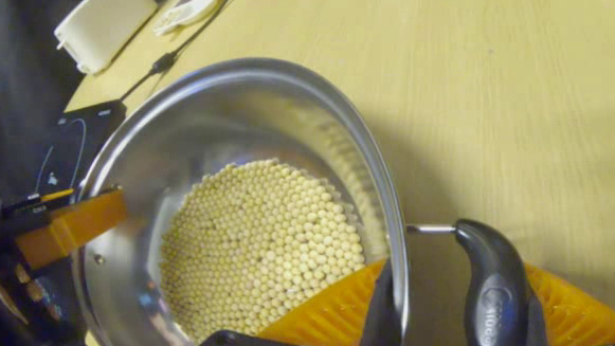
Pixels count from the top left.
Query: From where this photo was taken, how far away is point (x=201, y=236)? I need it in inches. A rough figure will do. Number only.
Result: 10
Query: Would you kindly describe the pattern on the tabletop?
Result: Light wood grain
Query: How far is the steel pot at pixel (x=227, y=119) from where the picture was taken? I need it in inches. A rough figure will do. Number only.
Result: 10
Query: Where along the depth axis is point (x=190, y=175), counting from the camera? I need it in inches. A rough figure will do. Number only.
Result: 11
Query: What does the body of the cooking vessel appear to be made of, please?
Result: Shiny metal, likely stainless steel
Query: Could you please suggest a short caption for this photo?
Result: Pale round beans in a pot
Query: depth of point (x=300, y=290)
I need it in inches. A rough figure will do. Number only.
Result: 8
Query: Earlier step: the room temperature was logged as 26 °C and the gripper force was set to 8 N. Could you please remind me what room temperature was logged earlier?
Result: The room temperature was logged as 26 °C.
